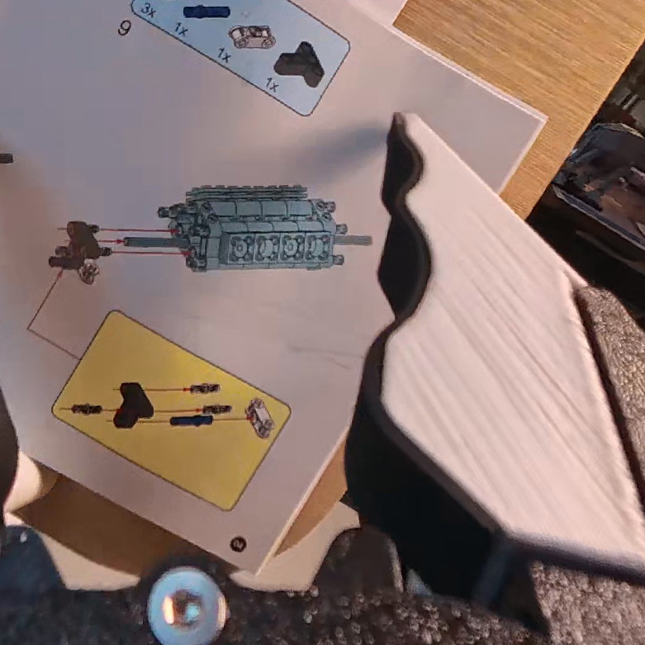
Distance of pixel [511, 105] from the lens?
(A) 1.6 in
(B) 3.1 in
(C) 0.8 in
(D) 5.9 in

(D)

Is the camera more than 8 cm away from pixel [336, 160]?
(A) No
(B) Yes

(B)

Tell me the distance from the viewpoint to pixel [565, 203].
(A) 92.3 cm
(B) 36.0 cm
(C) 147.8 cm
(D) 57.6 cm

(C)

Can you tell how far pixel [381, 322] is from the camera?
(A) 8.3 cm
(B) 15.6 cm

(B)

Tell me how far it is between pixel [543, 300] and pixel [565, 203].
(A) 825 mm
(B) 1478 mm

(B)

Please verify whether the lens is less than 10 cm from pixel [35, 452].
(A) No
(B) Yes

(A)

